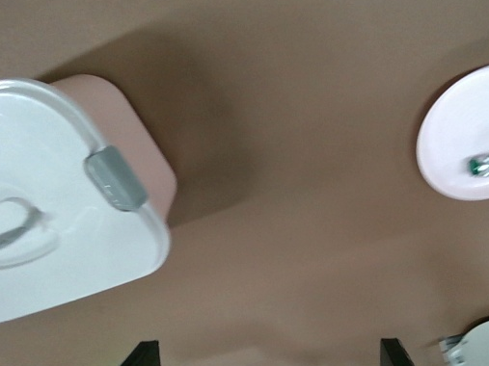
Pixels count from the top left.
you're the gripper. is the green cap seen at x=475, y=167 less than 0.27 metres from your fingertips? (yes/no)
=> No
